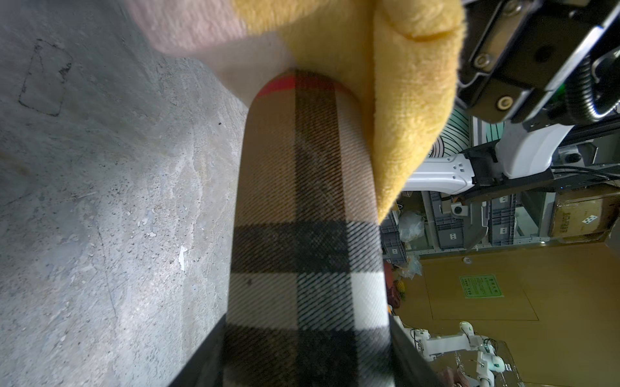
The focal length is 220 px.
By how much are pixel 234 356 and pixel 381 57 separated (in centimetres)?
11.3

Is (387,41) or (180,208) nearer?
(387,41)

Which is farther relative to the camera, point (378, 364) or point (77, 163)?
point (77, 163)

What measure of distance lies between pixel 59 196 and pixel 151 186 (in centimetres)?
5.9

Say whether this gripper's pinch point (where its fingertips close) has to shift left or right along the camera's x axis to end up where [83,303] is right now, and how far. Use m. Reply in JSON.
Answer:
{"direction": "left", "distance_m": 0.153}

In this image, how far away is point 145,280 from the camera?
18.3 cm

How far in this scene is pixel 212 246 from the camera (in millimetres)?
245

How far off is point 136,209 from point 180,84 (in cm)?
14.7

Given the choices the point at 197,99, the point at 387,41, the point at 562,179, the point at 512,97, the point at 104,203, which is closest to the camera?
the point at 387,41

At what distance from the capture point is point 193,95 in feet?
0.868

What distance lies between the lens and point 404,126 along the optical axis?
0.084m

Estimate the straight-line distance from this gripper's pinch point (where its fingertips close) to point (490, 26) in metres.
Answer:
0.155

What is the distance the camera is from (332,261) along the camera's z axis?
0.083m

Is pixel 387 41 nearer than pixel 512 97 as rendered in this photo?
Yes

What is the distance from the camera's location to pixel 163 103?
230 mm

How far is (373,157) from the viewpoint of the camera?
0.093 metres

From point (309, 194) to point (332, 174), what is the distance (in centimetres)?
1.3

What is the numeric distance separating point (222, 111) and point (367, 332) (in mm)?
307

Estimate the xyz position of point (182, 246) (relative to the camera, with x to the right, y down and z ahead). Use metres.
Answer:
(-0.122, 0.046, 0.215)

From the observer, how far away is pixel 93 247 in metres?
0.159

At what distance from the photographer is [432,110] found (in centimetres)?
8.0

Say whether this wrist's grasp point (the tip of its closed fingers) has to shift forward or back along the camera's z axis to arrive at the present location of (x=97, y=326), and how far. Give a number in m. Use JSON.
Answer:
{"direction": "forward", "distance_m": 0.057}

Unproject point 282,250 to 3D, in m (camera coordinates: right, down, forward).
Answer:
(-0.009, 0.019, 0.084)

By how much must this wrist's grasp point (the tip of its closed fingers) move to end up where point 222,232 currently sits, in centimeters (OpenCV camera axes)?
(-10.0, -1.1, 16.4)

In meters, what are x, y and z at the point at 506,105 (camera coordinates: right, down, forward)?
(0.112, -0.048, 0.121)

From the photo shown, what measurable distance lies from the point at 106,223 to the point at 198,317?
0.374 feet

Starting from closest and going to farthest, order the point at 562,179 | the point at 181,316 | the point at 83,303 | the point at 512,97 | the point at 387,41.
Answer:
the point at 387,41 → the point at 512,97 → the point at 83,303 → the point at 181,316 → the point at 562,179
